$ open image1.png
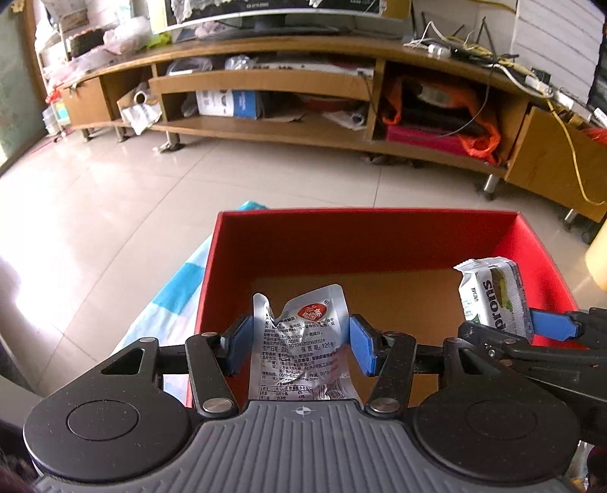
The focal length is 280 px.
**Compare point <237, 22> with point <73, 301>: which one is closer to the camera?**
point <73, 301>

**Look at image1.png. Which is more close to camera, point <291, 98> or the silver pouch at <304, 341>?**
the silver pouch at <304, 341>

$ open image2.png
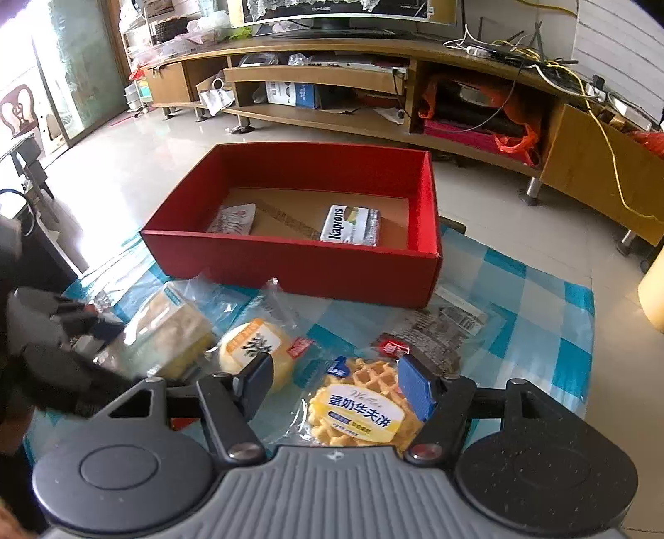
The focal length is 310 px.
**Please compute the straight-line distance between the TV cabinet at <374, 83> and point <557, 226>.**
66.2 cm

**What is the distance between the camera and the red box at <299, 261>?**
25.5 cm

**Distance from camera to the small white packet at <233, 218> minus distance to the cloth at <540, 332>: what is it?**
8.8 cm

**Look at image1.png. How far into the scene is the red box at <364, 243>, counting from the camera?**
23.4 cm

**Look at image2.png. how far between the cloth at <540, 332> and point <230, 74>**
121.2 cm

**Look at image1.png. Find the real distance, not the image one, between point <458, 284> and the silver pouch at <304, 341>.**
19.1 cm

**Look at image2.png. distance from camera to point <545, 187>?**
84.2 cm

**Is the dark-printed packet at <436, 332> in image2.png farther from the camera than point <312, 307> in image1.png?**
yep

